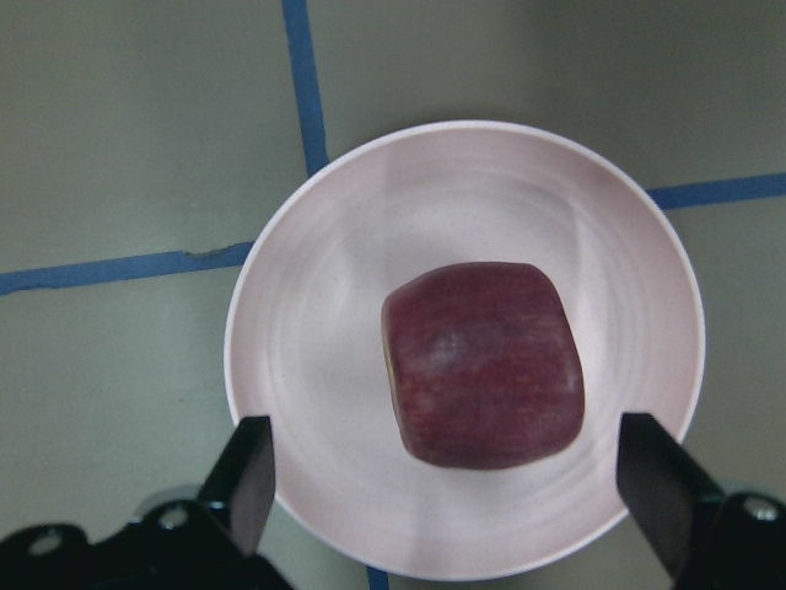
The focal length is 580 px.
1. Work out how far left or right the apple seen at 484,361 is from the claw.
1.3 cm to the right
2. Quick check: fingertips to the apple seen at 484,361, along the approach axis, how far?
about 1.7 cm
